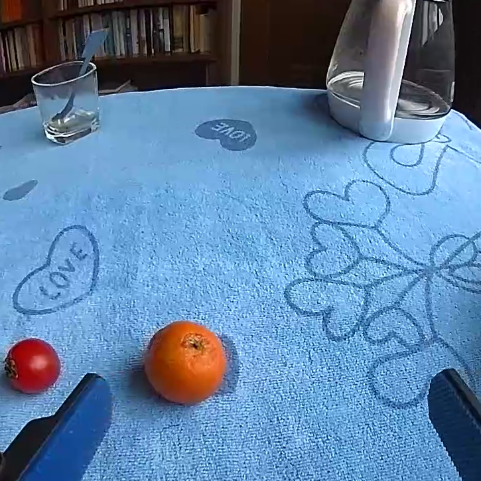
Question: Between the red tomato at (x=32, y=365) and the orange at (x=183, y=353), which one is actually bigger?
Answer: orange

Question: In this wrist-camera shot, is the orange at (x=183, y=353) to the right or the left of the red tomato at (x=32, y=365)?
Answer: right

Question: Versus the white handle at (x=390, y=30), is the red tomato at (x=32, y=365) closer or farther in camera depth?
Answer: closer

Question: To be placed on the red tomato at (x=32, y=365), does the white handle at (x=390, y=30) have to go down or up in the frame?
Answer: down

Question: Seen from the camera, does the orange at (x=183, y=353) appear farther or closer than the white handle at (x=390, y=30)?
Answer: closer

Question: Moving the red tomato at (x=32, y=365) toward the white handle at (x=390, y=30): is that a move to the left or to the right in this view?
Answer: right

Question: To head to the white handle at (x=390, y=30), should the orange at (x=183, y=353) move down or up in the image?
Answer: up

